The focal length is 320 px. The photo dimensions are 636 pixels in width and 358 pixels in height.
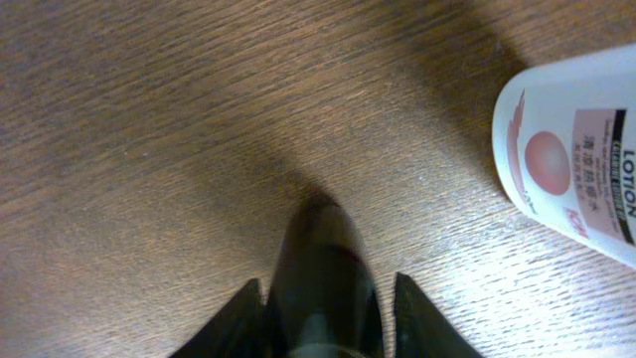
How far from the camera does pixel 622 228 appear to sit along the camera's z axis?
0.082 meters

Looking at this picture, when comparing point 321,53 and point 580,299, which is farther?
point 580,299

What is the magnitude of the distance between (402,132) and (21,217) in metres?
0.180

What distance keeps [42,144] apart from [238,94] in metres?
0.092

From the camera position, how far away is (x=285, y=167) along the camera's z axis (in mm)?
142

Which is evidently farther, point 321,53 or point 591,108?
point 321,53

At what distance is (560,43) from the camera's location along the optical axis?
130 millimetres

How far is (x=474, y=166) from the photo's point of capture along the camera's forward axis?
0.141 meters

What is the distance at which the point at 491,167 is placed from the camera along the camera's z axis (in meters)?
0.141

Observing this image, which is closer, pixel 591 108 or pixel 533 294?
pixel 591 108

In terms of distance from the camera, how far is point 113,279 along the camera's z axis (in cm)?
15.6

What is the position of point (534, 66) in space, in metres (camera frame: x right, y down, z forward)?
(0.090, -0.046, 0.132)

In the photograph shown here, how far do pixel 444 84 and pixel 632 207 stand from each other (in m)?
0.077

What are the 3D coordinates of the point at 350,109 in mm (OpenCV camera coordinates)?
(15, -29, 137)

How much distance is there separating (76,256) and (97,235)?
1.6 cm

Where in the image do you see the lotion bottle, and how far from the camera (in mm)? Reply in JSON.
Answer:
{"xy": [570, 149], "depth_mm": 91}

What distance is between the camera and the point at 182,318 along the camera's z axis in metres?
0.159

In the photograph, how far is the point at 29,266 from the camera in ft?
0.509
